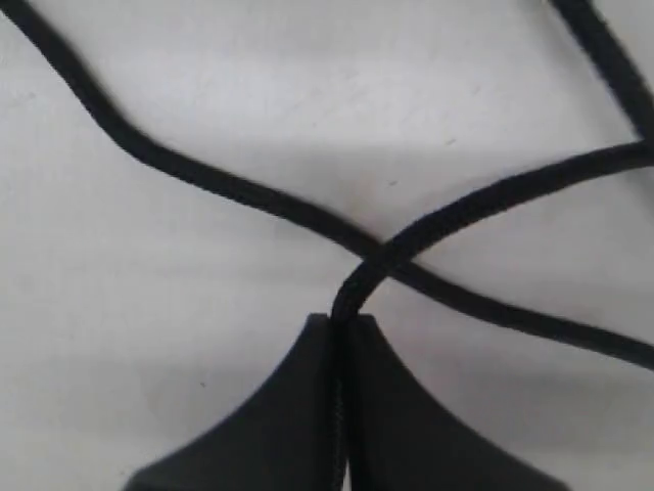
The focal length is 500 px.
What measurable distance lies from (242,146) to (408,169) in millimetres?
49

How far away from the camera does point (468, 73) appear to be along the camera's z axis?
0.14 metres

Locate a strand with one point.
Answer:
(480,203)

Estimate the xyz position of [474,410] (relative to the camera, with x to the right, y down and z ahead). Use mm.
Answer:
(47, 59, 162)

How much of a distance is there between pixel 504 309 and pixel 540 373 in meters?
0.03

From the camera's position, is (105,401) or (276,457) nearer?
(276,457)

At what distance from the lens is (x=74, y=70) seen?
0.471 feet

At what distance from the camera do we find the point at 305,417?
73 mm

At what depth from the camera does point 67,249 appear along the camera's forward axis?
0.16m

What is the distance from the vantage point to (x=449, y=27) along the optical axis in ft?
0.45

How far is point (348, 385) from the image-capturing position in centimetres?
9.7

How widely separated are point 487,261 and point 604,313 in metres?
0.04

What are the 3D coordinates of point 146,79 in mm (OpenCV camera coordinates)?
(-51, -42, 145)

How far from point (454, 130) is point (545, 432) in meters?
0.10

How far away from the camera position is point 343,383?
4.16 inches

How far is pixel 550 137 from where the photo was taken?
0.14 m

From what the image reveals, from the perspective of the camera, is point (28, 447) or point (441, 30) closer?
point (441, 30)
